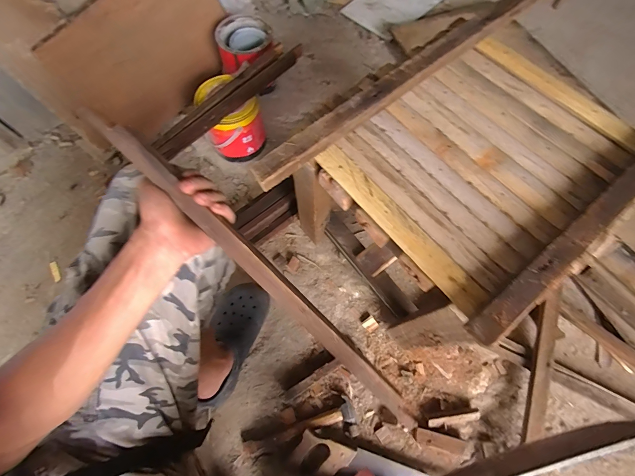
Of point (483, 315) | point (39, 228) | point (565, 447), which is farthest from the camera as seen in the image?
point (39, 228)

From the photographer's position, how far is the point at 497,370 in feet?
2.35

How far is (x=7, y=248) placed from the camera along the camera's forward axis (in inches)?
32.83

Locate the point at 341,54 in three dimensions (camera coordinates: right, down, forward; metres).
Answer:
(0.079, -0.597, 1.053)

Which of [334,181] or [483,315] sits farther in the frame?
[334,181]

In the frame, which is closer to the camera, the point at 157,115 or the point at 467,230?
the point at 467,230

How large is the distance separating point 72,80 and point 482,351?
1.16 m

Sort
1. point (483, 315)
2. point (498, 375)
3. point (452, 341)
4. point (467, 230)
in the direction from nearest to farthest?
point (483, 315) → point (467, 230) → point (452, 341) → point (498, 375)

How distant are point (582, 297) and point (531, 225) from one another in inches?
20.75

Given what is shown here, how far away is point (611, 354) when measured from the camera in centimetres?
72.3

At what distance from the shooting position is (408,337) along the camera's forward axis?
63.0 cm

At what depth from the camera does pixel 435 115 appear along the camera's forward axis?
468mm

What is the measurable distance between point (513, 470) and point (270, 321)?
0.59 metres

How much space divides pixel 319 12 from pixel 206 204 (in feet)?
3.57

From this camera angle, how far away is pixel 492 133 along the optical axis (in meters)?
0.45

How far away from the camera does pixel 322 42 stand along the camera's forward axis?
1.06 meters

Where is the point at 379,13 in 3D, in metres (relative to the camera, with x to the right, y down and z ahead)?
(0.217, -0.781, 1.124)

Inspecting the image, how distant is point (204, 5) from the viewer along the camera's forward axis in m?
0.90

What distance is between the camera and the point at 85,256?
0.39 meters

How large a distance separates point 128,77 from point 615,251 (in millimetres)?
1256

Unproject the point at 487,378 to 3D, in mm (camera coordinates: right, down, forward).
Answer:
(372, 309, 711)

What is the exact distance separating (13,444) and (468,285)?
48.8 cm

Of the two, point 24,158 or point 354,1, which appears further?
point 354,1
